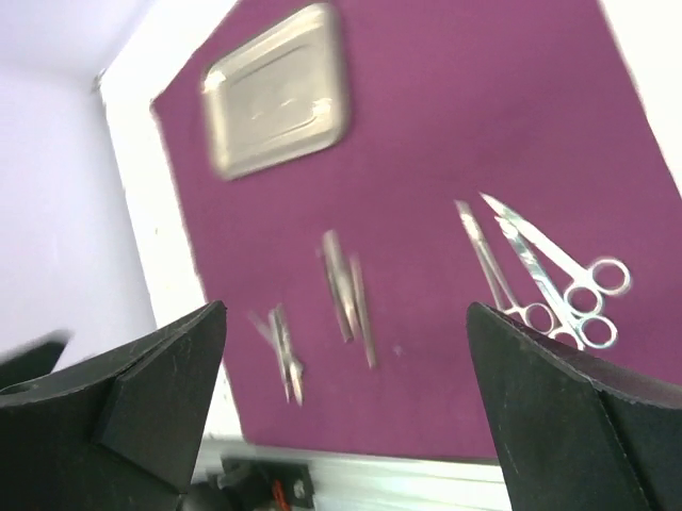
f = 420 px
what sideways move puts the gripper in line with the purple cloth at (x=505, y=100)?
137 mm right
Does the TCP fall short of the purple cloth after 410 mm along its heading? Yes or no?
No
